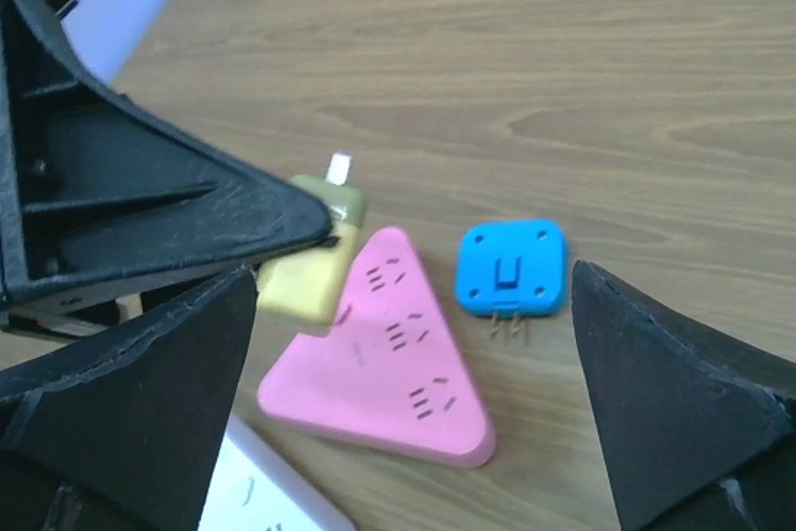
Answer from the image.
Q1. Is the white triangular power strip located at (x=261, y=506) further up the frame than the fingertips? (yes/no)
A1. no

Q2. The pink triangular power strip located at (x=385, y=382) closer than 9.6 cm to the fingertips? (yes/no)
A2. no

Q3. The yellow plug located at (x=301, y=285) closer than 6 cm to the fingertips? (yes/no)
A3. yes

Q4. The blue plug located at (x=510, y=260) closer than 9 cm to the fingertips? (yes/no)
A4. no

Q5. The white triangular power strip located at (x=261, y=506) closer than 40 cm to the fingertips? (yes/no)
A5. yes

